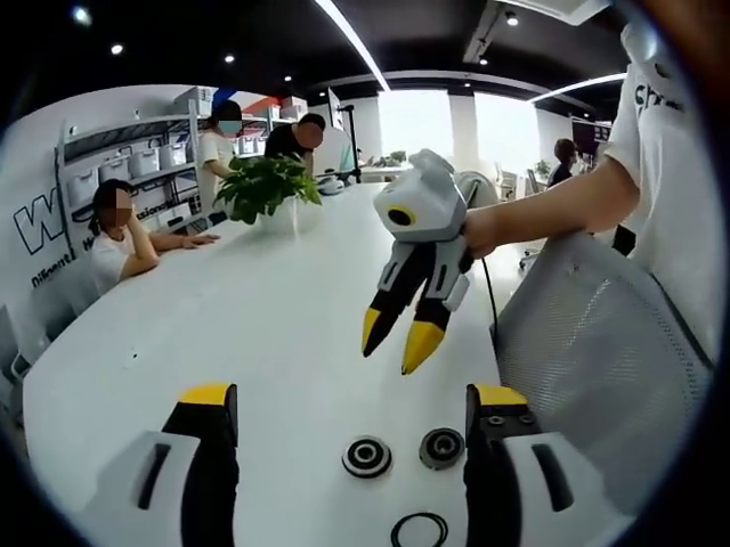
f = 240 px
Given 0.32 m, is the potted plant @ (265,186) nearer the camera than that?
No
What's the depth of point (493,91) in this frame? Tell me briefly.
The depth is 3.70 m.
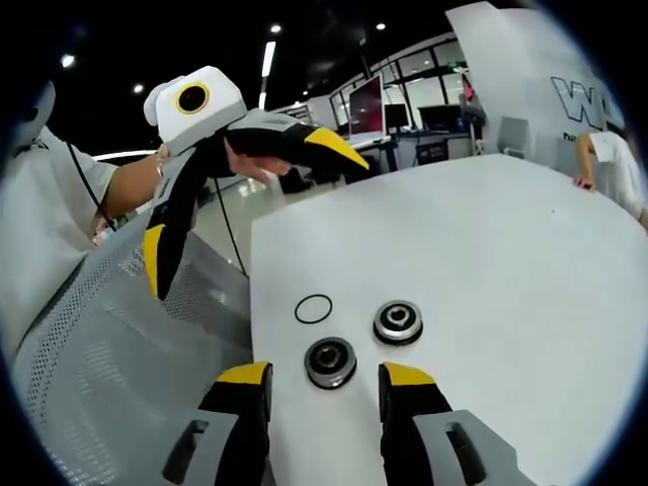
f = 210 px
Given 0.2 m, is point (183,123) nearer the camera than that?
Yes
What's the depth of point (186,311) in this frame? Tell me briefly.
The depth is 0.19 m.
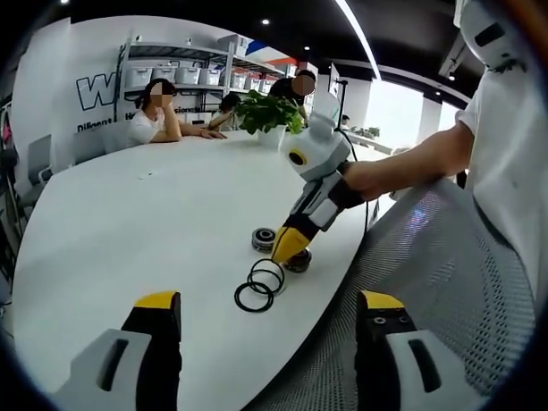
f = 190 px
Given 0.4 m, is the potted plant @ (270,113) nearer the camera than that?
No
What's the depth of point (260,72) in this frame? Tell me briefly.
The depth is 3.11 m.
